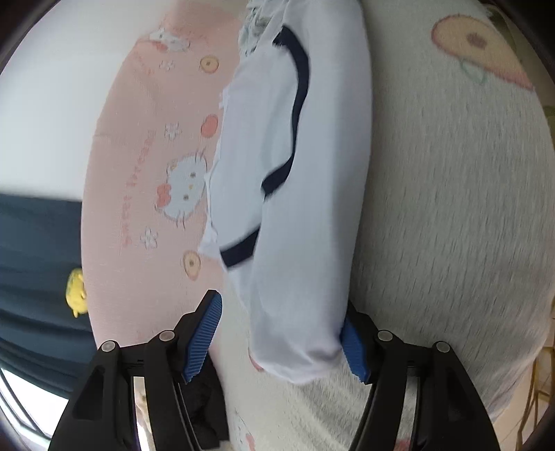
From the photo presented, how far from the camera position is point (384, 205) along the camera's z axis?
99 mm

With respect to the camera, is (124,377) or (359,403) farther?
(359,403)

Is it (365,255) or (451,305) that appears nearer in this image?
(451,305)

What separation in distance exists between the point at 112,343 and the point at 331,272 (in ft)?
0.333

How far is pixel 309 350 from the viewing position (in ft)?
0.313

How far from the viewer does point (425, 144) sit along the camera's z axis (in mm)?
74

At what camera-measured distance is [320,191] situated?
92 mm

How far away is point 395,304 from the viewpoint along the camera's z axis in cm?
9.0

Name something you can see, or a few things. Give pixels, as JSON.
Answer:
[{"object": "bed", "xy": [451, 208]}]

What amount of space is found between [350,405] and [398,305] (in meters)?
0.077

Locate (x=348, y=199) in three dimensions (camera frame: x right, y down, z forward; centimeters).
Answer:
(3.2, -1.5, 8.8)

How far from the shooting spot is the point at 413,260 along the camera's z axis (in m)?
0.083

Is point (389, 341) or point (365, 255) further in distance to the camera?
point (365, 255)

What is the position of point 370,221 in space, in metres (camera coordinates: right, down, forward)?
(0.052, -0.007, 0.107)

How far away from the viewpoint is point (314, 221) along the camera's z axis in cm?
9.6

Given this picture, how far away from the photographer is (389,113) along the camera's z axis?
0.091m

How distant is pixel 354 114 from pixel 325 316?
3.63 inches

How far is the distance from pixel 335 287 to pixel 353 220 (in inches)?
1.20
